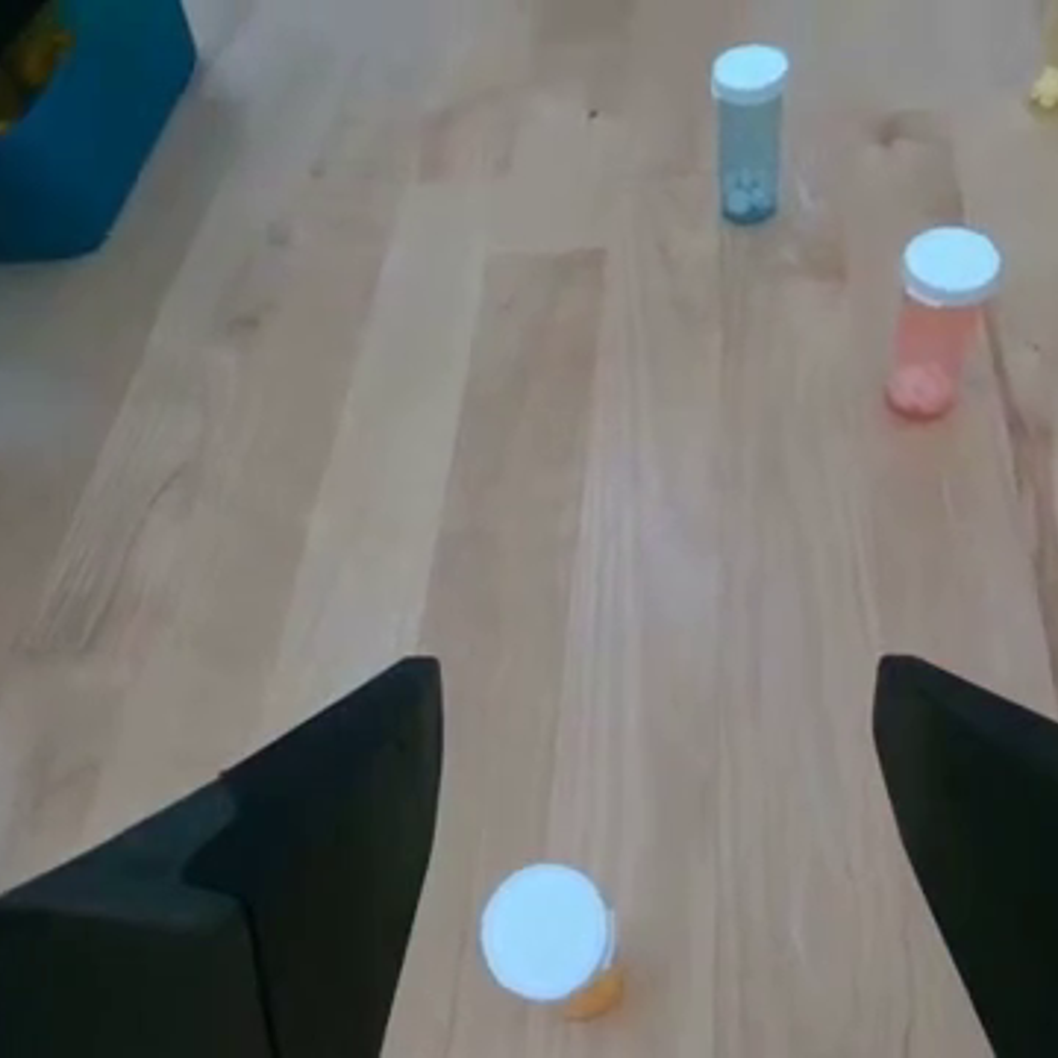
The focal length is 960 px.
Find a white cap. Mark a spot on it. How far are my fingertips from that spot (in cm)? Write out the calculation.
Where the fingertips would meet: at (666, 705), depth ~ 11.0 cm
White cap: at (548, 938), depth ~ 18.9 cm
Ahead = object depth - fingertip depth = 18.9 - 11.0 = 7.9 cm
Right of the fingertips ~ -1.6 cm
Down from the fingertips ~ 6.1 cm
Distance = sqrt(ahead**2 + right**2 + down**2) = sqrt(7.9**2 + (-1.6)**2 + 6.1**2) = 10.1 cm
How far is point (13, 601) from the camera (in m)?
0.331
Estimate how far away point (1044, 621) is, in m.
0.275
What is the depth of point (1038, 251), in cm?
35.1
